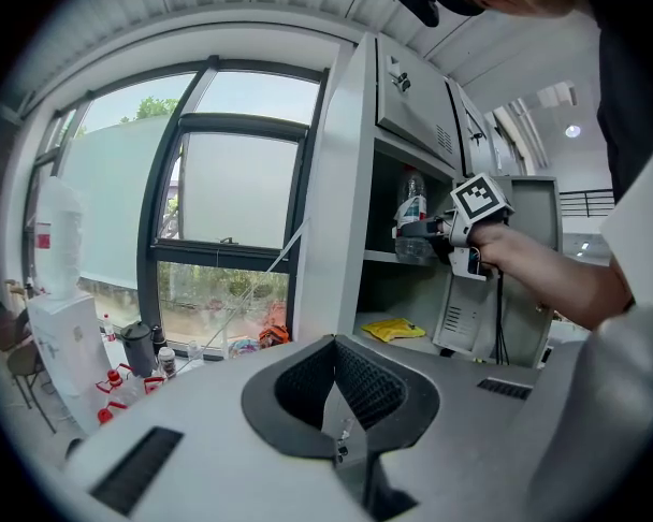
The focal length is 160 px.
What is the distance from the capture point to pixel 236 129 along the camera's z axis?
2.637ft

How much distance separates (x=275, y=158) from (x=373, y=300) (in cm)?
102.7

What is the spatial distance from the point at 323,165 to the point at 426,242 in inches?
16.28

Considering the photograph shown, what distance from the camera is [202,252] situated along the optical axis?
2.576 ft

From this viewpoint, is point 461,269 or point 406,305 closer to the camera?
point 461,269

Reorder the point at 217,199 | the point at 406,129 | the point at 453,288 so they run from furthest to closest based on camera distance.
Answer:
the point at 217,199 > the point at 453,288 > the point at 406,129

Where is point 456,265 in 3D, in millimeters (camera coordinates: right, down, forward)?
(219, 8, 228)

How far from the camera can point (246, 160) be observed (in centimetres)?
89.6

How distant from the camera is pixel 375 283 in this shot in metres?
0.667

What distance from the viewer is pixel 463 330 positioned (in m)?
0.299

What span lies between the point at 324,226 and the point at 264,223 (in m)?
0.699

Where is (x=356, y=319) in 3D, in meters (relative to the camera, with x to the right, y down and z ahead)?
(0.093, 0.186, 0.493)

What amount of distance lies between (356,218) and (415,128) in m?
0.255

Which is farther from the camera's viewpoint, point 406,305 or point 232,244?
point 232,244

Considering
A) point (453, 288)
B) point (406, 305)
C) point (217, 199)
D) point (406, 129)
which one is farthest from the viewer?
point (217, 199)

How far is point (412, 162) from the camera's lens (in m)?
0.302

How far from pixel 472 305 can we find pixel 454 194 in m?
0.261

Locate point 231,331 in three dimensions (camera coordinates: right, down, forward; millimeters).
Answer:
(-627, 463, 941)

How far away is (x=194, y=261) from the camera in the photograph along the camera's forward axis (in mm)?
777

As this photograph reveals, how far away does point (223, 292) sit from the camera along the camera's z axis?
907 mm

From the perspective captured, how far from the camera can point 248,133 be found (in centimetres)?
84.4

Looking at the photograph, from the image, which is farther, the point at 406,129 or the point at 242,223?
the point at 242,223

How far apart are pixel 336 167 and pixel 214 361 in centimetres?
124.5
